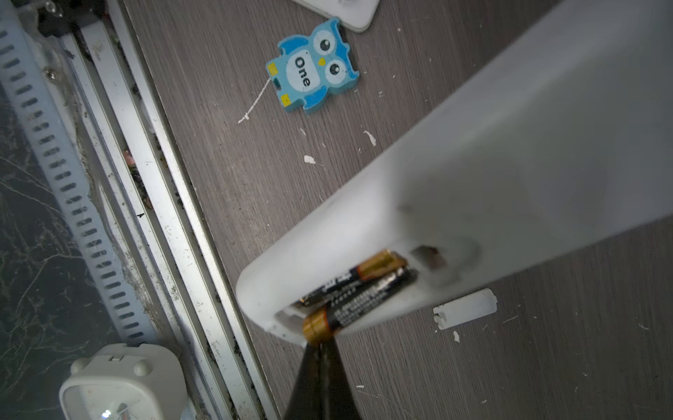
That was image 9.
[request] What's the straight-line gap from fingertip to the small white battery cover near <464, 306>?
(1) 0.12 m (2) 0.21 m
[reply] (2) 0.21 m
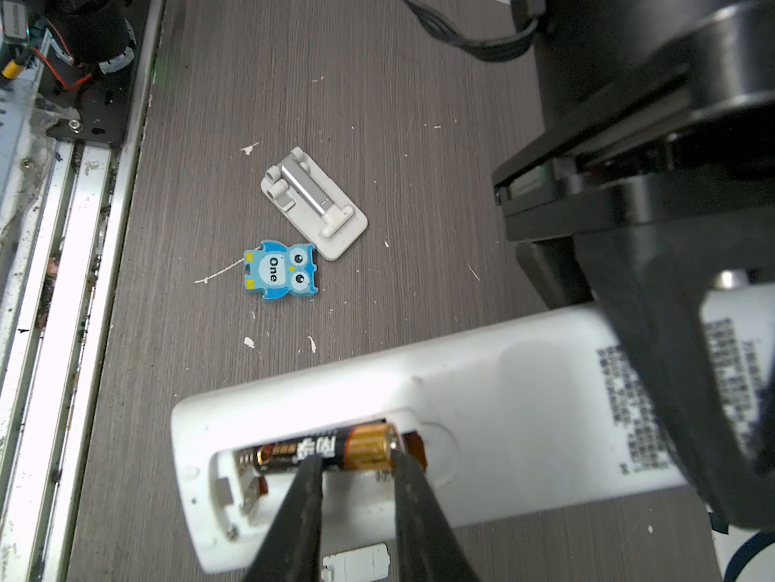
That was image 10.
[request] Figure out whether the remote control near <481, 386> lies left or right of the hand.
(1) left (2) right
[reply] (2) right
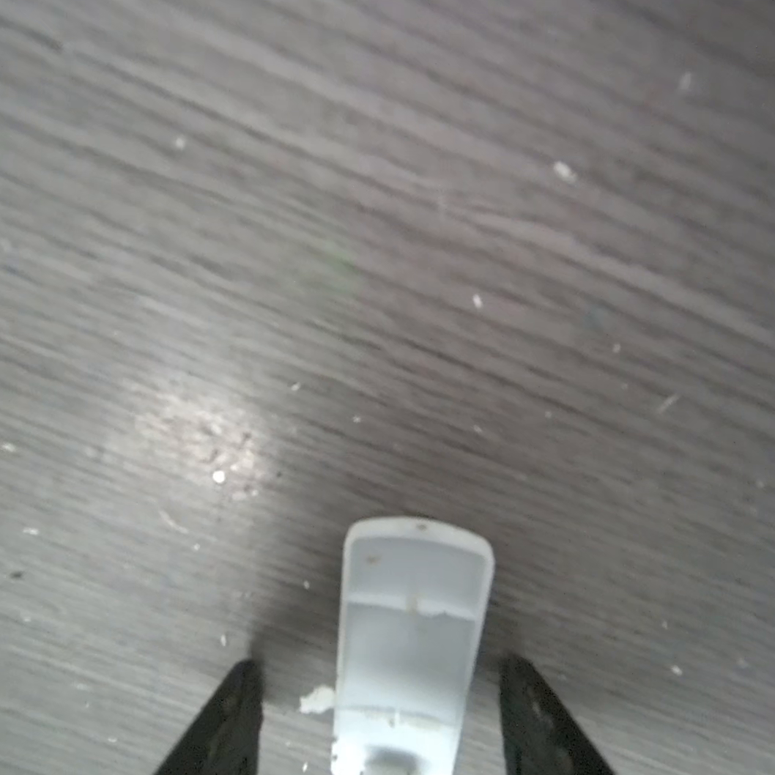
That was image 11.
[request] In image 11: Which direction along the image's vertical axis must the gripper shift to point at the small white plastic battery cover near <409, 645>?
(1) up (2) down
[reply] (1) up
